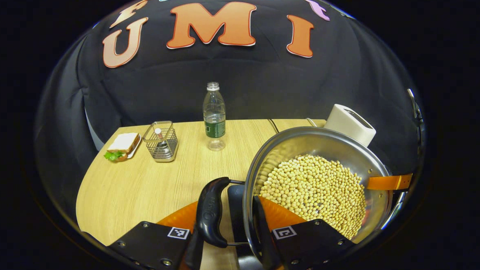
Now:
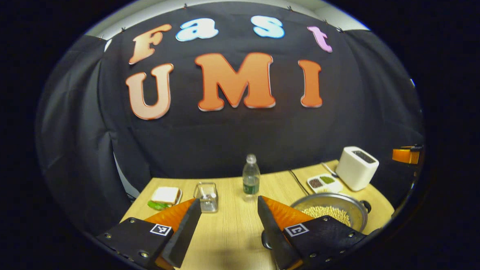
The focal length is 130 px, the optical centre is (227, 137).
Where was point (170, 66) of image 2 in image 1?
[145, 18]
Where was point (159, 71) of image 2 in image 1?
[134, 25]
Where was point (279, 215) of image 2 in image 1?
on the gripper
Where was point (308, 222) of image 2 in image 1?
on the gripper
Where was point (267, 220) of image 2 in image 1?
on the gripper
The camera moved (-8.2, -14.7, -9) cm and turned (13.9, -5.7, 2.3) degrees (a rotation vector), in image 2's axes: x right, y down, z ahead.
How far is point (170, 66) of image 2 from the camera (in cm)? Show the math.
Match in image 1: (145, 18)
Lens distortion: too large to triangulate
Depth ≈ 47.0 cm
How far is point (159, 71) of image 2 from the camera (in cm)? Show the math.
Match in image 1: (134, 25)
Lens distortion: too large to triangulate
Depth ≈ 47.6 cm
